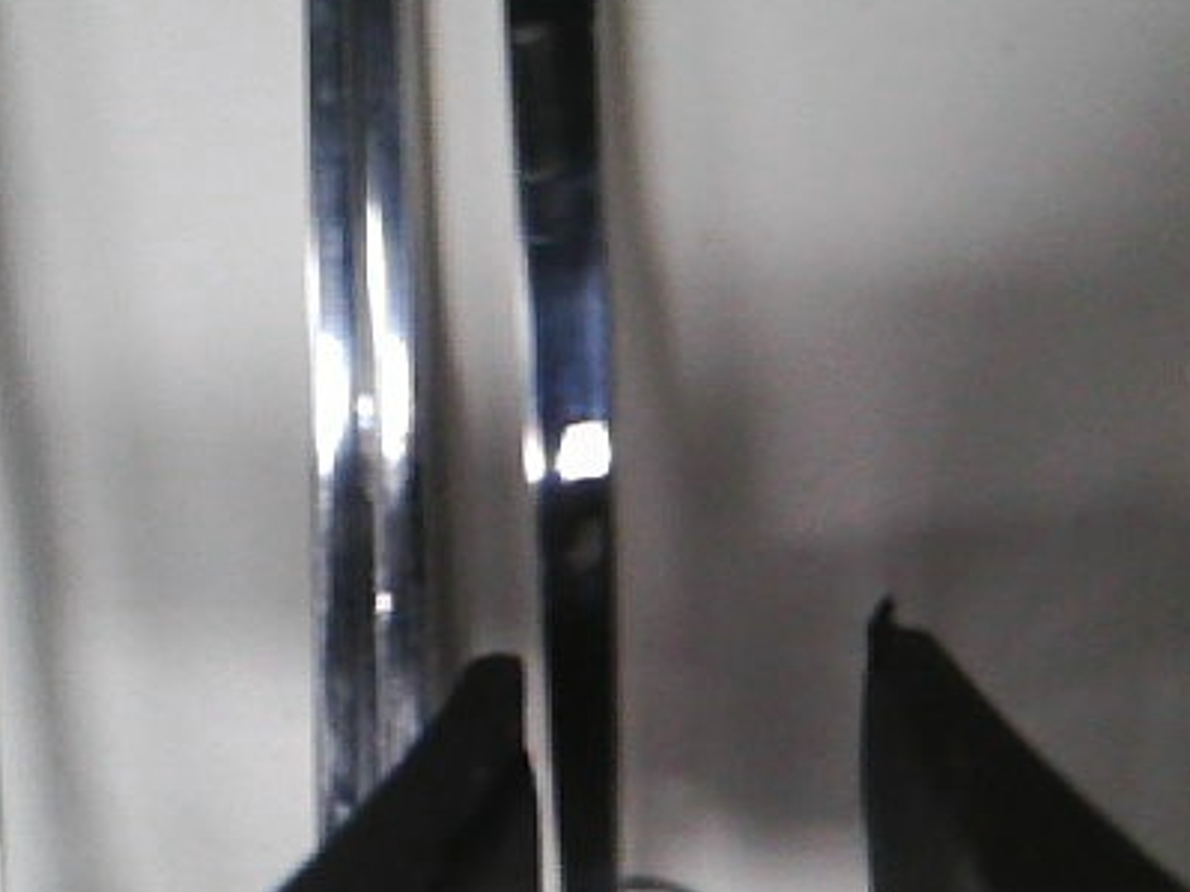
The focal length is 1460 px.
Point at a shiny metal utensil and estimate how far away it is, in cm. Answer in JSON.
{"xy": [380, 272], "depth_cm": 12.9}
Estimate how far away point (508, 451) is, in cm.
13.2
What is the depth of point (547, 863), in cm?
14.0
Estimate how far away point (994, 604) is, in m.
0.130
